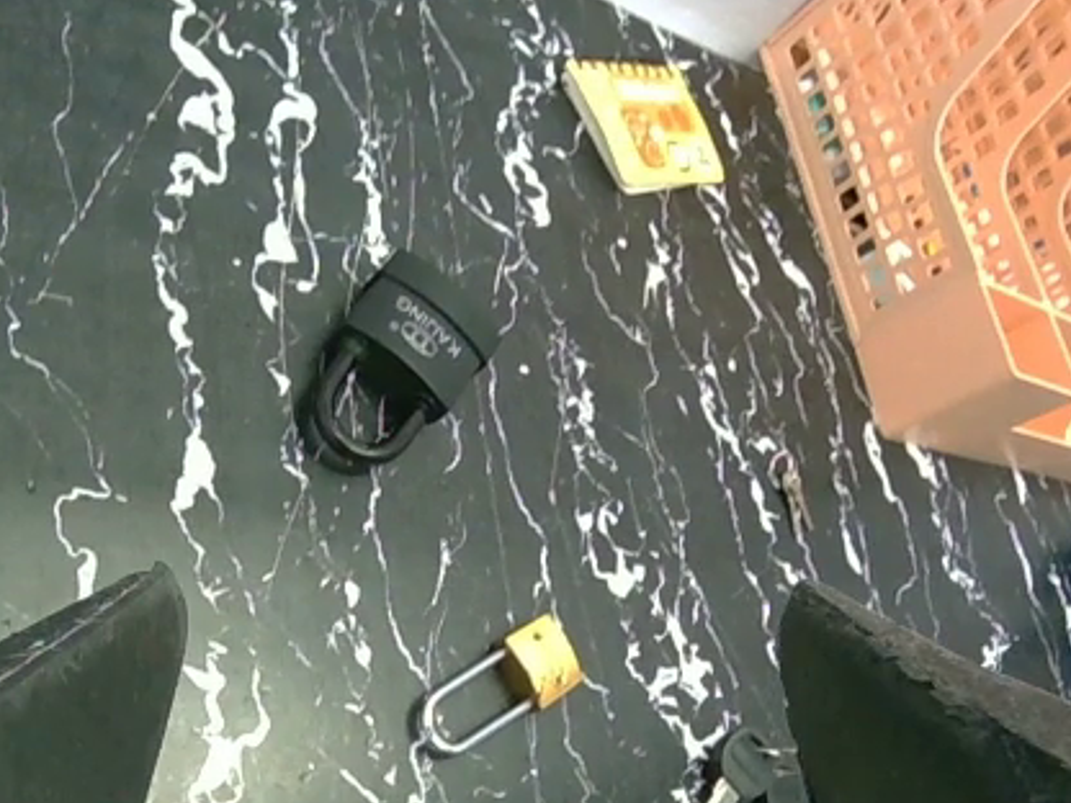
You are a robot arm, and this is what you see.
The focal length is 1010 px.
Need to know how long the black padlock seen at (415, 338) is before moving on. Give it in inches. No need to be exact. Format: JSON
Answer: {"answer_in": 3}
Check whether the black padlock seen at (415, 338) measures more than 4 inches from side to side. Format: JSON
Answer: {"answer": false}
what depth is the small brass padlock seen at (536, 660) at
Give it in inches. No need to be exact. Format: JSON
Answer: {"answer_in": 15}
